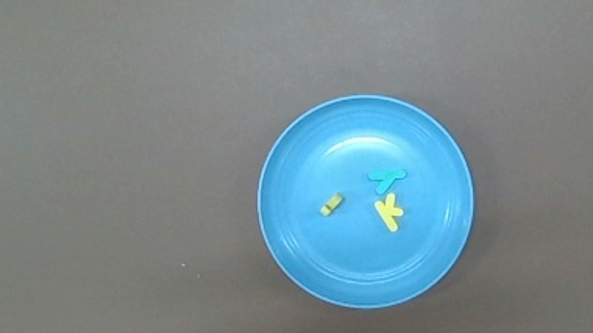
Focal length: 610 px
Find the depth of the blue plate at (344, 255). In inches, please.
About 22.6 in.

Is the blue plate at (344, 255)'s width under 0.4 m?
yes

